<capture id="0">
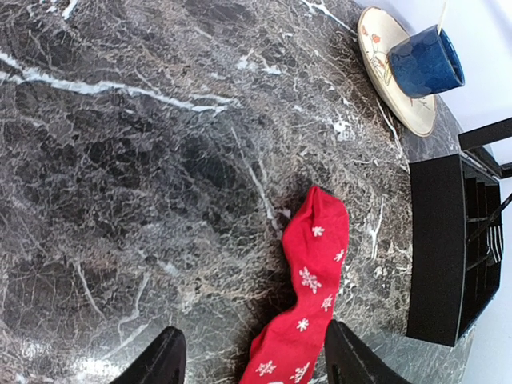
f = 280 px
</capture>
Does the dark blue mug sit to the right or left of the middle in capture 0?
Right.

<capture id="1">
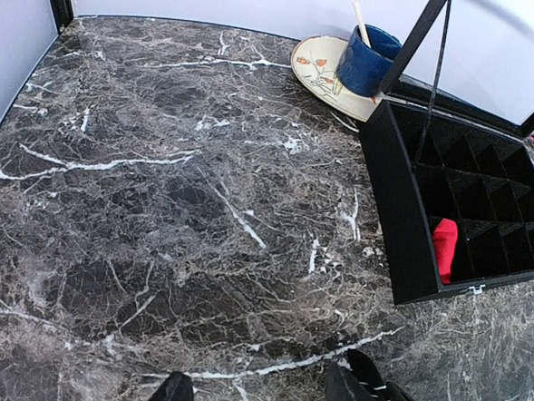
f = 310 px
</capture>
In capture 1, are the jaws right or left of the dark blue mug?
Left.

